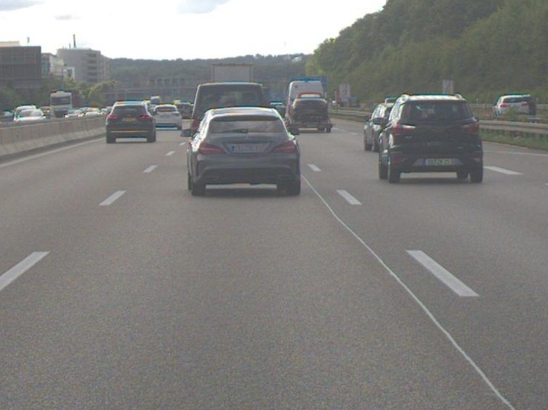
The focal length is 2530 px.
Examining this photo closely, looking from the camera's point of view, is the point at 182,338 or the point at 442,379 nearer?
the point at 442,379

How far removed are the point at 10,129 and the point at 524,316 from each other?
51.2 m

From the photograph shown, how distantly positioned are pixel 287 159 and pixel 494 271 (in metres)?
18.0

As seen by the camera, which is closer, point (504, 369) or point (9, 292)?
point (504, 369)

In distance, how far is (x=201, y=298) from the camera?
18486mm

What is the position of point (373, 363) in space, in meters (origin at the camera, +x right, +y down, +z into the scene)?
(0.55, 0.88, 14.02)

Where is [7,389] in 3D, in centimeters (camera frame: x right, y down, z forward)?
(-137, 94, 1302)

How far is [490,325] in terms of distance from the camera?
642 inches

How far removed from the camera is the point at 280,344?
15101 millimetres

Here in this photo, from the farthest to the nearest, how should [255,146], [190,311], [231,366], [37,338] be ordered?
[255,146] → [190,311] → [37,338] → [231,366]

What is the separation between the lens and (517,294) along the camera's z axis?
1866cm

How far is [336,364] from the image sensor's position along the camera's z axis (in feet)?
46.0

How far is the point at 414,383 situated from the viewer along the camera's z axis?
13.1m

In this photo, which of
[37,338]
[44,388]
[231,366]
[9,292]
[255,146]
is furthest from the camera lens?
[255,146]

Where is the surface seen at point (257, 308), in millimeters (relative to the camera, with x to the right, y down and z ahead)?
(-116, 722, 17664)

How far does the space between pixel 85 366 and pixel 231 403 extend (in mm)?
1978

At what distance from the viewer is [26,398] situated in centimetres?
1262

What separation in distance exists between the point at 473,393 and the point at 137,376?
1.93m

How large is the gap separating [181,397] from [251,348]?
92.9 inches

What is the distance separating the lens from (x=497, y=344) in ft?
49.3

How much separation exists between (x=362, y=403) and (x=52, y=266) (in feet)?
33.4

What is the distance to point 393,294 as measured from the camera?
18.7 m
